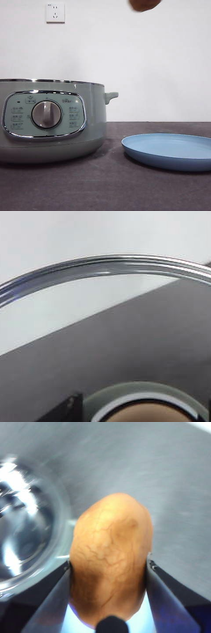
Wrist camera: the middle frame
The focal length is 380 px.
Looking at this photo, what's the depth of point (149, 271)?
a. 12.3 centimetres
b. 18.2 centimetres
Answer: b
Looking at this photo, is point (123, 411) or point (209, 284) farther from where the picture was taken?
a. point (209, 284)
b. point (123, 411)
Answer: a
depth of point (201, 275)
a. 17.5 centimetres
b. 28.9 centimetres
Answer: a
How far into the scene is point (171, 411), counting from the camera?
a. 11.1 centimetres
b. 4.2 centimetres
c. 2.6 centimetres
d. 6.8 centimetres
Answer: a
camera to point (119, 257) distance pls
a. 18.0 centimetres
b. 2.3 centimetres
c. 9.1 centimetres
d. 4.6 centimetres
Answer: a
